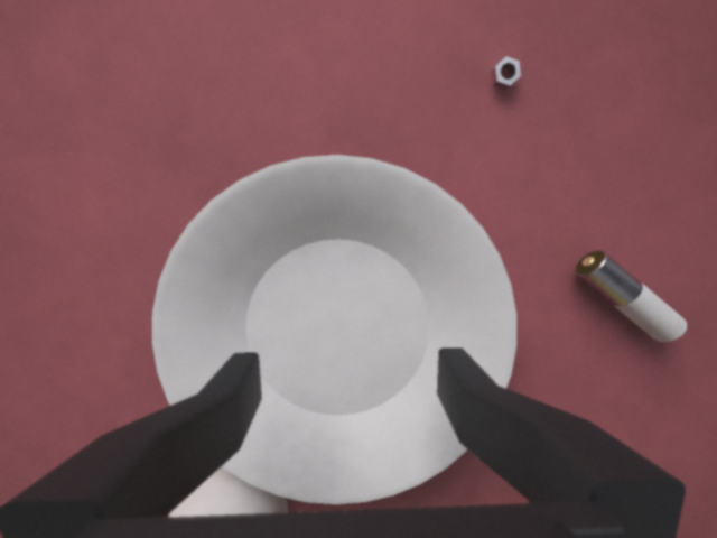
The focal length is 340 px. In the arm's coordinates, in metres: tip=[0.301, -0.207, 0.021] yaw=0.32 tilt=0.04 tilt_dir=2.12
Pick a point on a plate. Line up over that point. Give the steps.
Plate: at (335, 321)
Spot straight below the gripper: (349, 341)
Gap right in the image ≈ -0.006 m
Gap up in the image ≈ 0.009 m
Image right, in the arm's axes = (cos(yaw), sin(yaw)) = (cos(0.32), sin(0.32)) = (0.949, 0.315)
Image up, in the arm's axes = (-sin(yaw), cos(yaw)) = (-0.315, 0.949)
Move = gap right · image right + gap up · image up = -0.006 · (0.949, 0.315) + 0.009 · (-0.315, 0.949) = (-0.009, 0.007) m
New position = tip + move = (0.301, -0.207) + (-0.009, 0.007) = (0.292, -0.200) m
Length of the move = √((-0.009)² + 0.007²) = 0.011 m
Lined up before the move (within 0.02 m)? 0.011 < 0.02, so yes
